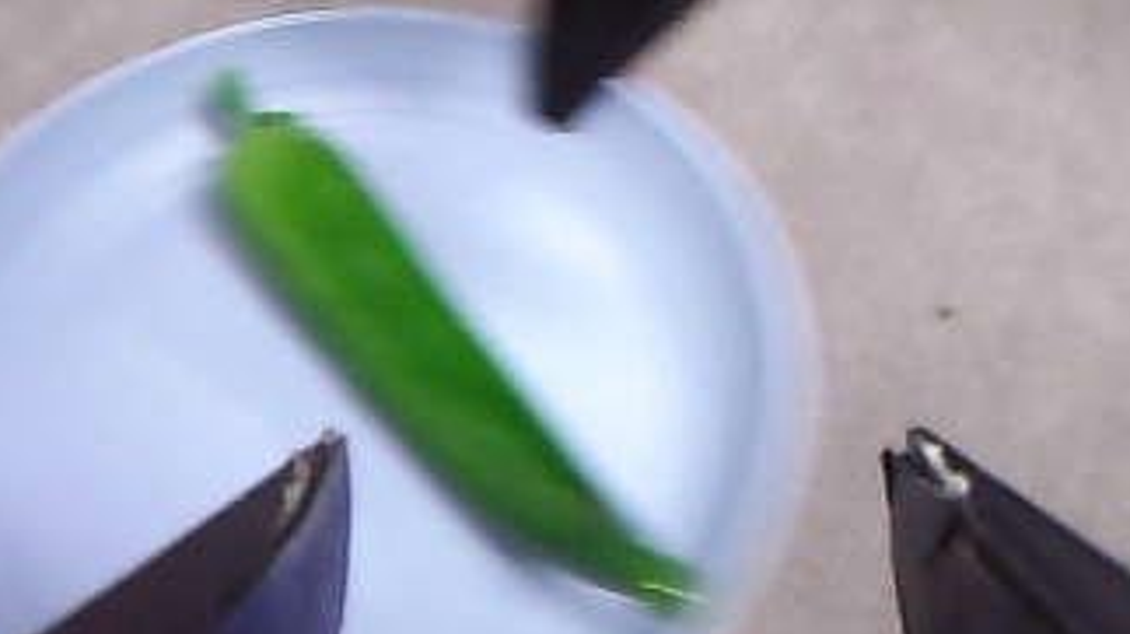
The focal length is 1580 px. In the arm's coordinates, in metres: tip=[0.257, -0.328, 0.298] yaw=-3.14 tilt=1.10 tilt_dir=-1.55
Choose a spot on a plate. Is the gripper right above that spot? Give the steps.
Plate: at (75, 376)
Where the gripper would land: below the image
Gap right in the image ≈ -0.133 m
Gap up in the image ≈ 0.147 m
Image right, in the arm's axes = (cos(yaw), sin(yaw)) = (cos(-3.14), sin(-3.14)) = (-1.000, -0.002)
Image up, in the arm's axes = (-sin(yaw), cos(yaw)) = (0.002, -1.000)
Move = gap right * image right + gap up * image up = -0.133 * (-1.000, -0.002) + 0.147 * (0.002, -1.000) = (0.133, -0.147) m
New position = tip + move = (0.257, -0.328) + (0.133, -0.147) = (0.390, -0.475) m
Length of the move = sqrt(0.133^2 + (-0.147)^2) = 0.198 m
Lined up (within 0.02 m)? 0.198 >= 0.02, so no
